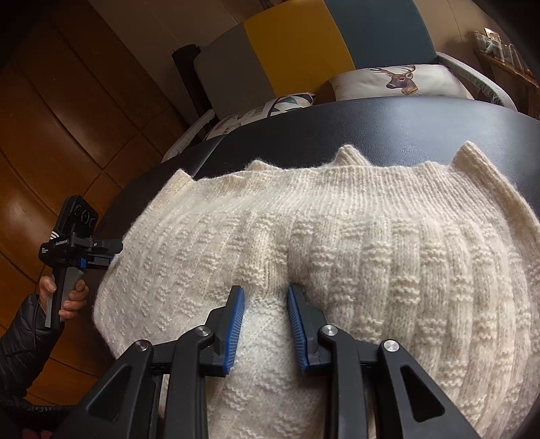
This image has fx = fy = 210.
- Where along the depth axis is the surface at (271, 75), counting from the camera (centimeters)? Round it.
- Looks like 71 cm.
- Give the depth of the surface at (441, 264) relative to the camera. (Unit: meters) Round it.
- Somewhere near 0.09 m.
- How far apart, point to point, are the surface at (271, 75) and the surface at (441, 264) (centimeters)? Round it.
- 94 cm or so.
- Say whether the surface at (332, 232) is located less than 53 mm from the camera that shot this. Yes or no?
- no
